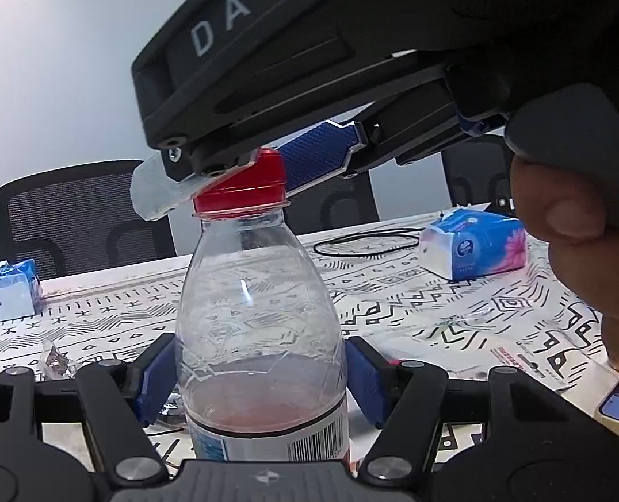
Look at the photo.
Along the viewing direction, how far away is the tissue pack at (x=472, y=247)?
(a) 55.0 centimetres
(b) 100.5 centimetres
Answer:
(a)
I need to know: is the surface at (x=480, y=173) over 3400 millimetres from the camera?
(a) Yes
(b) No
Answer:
(b)
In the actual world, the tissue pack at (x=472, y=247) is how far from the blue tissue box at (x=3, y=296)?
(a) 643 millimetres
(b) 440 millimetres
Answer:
(a)
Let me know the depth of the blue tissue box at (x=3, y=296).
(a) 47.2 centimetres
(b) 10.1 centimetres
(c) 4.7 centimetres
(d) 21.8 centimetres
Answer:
(a)
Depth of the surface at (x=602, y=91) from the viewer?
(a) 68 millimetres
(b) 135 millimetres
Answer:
(a)
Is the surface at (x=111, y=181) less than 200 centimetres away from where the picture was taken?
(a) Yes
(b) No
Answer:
(a)
